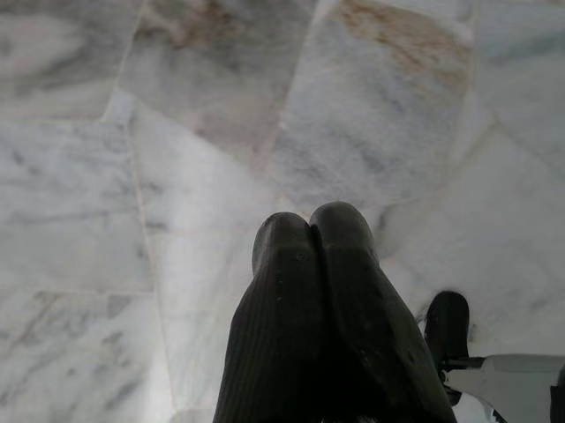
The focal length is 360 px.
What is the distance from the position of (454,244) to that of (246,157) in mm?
404

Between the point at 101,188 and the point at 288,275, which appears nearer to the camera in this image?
the point at 288,275

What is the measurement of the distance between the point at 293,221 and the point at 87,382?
0.72 m

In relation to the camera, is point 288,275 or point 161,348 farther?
point 161,348

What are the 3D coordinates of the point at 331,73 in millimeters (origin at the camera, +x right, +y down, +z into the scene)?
(84, -253, 654)

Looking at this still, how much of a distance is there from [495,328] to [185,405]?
566 mm

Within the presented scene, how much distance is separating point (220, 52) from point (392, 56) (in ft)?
1.04

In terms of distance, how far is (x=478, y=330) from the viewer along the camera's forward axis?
630 mm

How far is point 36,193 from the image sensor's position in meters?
0.65

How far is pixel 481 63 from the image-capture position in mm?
660

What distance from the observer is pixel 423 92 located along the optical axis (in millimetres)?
655

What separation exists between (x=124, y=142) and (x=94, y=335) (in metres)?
0.35

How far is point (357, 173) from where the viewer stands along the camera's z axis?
0.65m

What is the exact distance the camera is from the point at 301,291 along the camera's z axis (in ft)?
0.20

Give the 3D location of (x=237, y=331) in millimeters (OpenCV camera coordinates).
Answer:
(-8, 21, 62)

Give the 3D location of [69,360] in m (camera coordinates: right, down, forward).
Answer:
(-0.389, 0.269, 0.638)

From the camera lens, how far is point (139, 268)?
64.0 cm

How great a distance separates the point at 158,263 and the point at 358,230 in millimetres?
614

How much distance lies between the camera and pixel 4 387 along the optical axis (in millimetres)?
639

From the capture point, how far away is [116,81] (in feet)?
2.16

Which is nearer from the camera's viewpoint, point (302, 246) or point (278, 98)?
point (302, 246)
